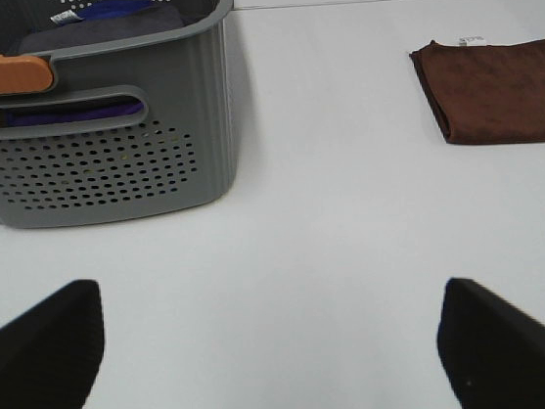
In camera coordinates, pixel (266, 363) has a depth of 357 millimeters.
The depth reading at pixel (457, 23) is 608 millimeters.
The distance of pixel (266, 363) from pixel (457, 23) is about 488 millimeters.
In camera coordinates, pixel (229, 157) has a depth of 416 millimeters.
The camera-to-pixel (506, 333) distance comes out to 93 millimeters.
